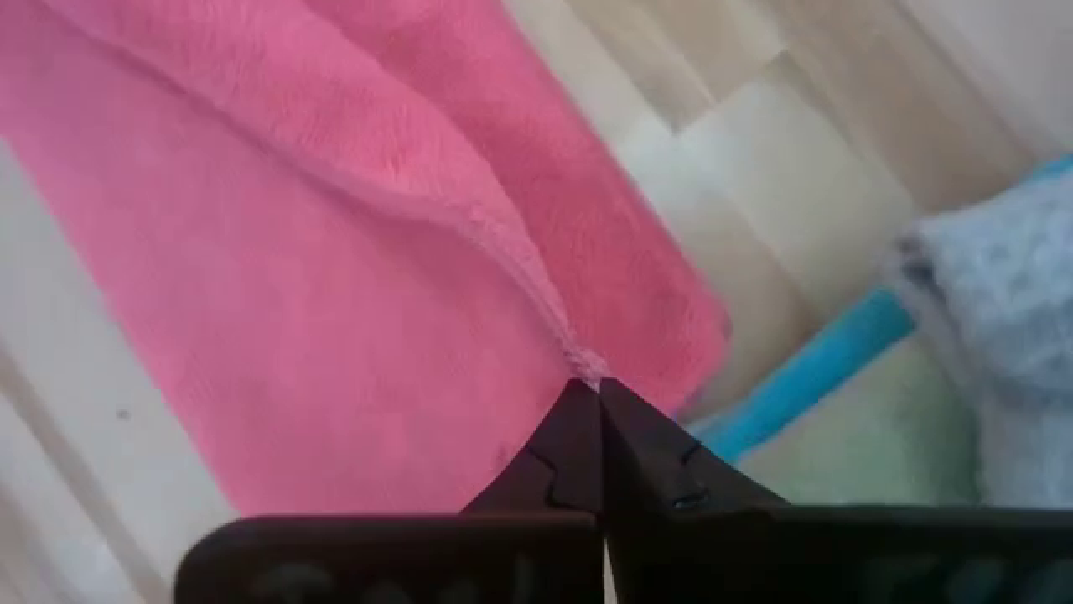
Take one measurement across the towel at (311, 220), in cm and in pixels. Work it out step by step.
Physical size ≈ 15.6 cm
Edge pixels: (128, 337), (546, 72)
Size in the image = √((546 − 128)² + (337 − 72)²) = 495 px
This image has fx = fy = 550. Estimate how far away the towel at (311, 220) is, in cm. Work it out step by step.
Distance from the camera = focal length × physical size / size in the image = 550 × 15.6 / 495 = 17.3 cm
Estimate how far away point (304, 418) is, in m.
0.165
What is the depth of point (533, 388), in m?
0.158
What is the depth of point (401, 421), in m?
0.163
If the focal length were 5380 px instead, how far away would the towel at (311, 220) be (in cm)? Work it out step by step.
Distance from the camera = focal length × physical size / size in the image = 5380 × 15.6 / 495 = 169.6 cm
